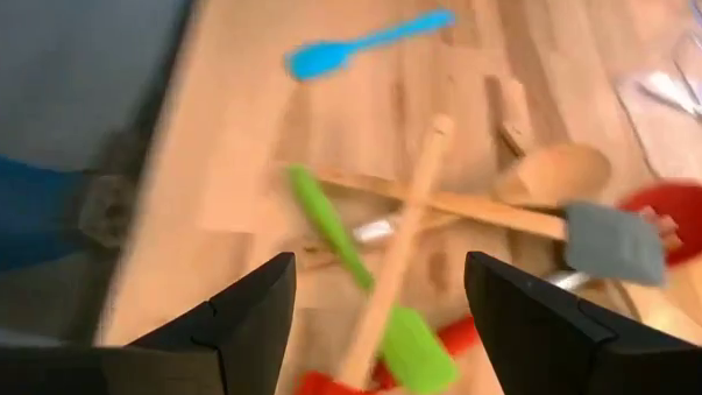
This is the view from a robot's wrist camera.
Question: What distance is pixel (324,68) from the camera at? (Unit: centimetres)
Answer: 39.3 cm

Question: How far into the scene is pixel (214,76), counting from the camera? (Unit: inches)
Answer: 14.9 in

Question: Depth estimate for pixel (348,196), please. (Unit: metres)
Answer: 0.337 m

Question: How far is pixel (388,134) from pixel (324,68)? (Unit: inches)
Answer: 3.9 in

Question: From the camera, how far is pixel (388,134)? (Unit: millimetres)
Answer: 369 mm

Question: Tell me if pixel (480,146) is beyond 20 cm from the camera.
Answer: Yes

